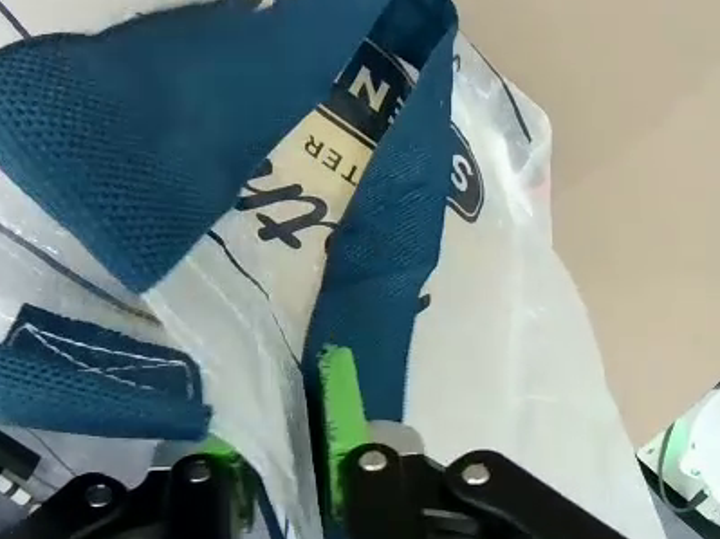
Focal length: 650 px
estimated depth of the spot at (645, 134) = 15 inches
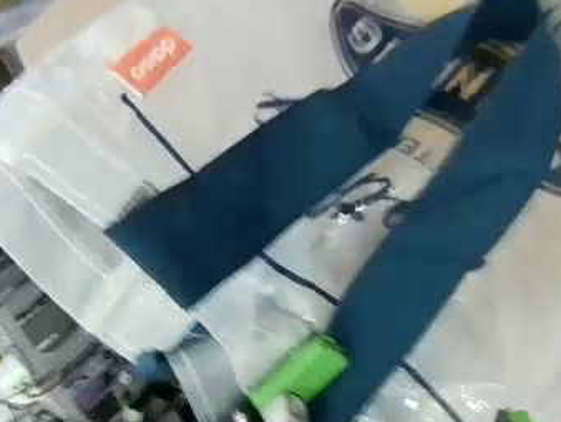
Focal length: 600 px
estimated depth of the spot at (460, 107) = 9 inches
